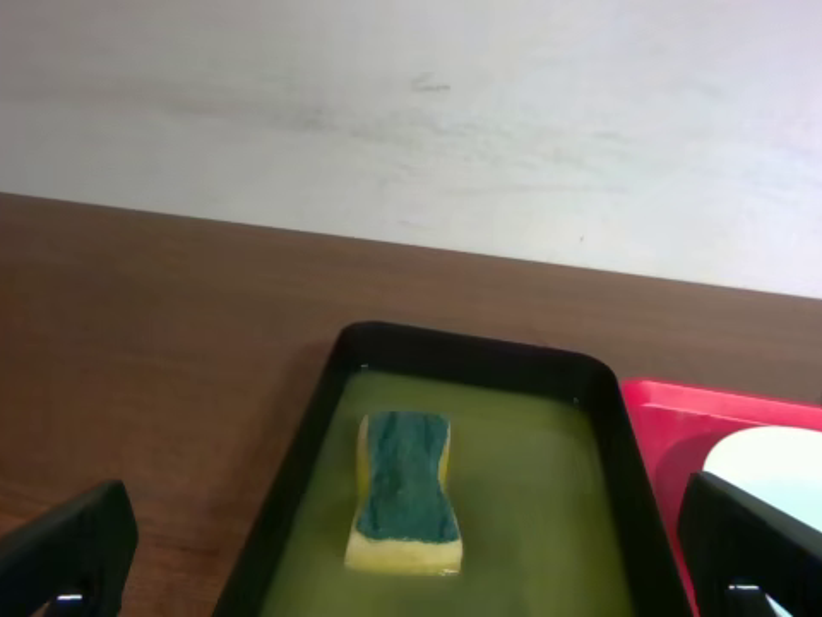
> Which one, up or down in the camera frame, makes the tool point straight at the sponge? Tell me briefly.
Down, as the camera sees it.
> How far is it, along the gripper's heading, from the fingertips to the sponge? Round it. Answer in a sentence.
I'd say 4 in.
